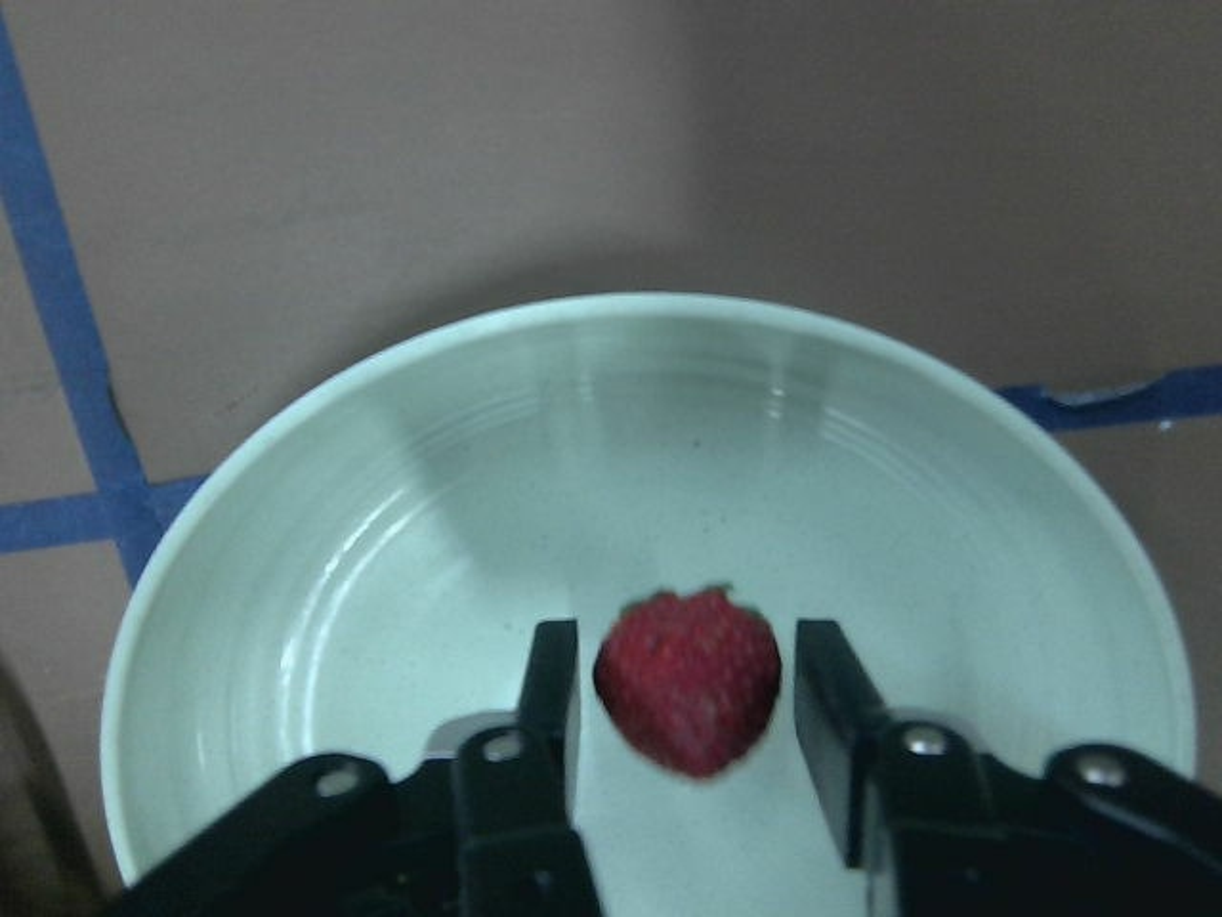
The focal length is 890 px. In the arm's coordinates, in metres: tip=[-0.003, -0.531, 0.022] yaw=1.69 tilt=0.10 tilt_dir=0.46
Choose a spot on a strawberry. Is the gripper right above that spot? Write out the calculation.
Strawberry: pixel (688, 679)
Going straight down, the gripper lands at: (690, 672)
Error right in the image ≈ -0.001 m
Error up in the image ≈ 0.008 m
Image right, in the arm's axes = (cos(yaw), sin(yaw)) = (cos(1.69), sin(1.69)) = (-0.119, 0.993)
Image up, in the arm's axes = (-sin(yaw), cos(yaw)) = (-0.993, -0.119)
Move = error right * image right + error up * image up = -0.001 * (-0.119, 0.993) + 0.008 * (-0.993, -0.119) = (-0.008, -0.002) m
New position = tip + move = (-0.003, -0.531) + (-0.008, -0.002) = (-0.011, -0.533) m
Length of the move = sqrt((-0.008)^2 + (-0.002)^2) = 0.008 m
Lined up (within 0.02 m)? 0.008 < 0.02, so yes
